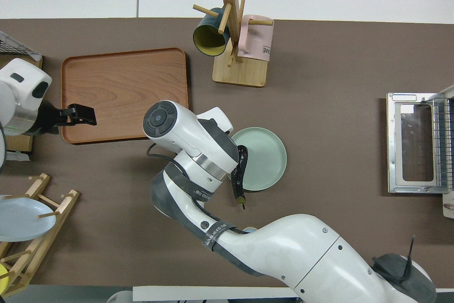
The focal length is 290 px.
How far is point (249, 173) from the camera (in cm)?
84.4
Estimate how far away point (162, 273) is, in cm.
81.7
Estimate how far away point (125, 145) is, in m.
0.844
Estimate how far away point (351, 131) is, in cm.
85.5
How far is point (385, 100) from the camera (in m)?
0.841
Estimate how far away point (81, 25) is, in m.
0.883
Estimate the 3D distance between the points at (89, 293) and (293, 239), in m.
1.654
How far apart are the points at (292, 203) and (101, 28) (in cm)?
78.6
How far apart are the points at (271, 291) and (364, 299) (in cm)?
49.5
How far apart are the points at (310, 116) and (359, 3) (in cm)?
39.0
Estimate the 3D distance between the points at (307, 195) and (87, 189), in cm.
64.6
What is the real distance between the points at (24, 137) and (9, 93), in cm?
48.9
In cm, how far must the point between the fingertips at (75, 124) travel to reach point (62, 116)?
10.8
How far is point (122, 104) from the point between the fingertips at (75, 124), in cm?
19.6
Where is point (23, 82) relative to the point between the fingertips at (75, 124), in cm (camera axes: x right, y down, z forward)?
4.0, -5.1, -19.7
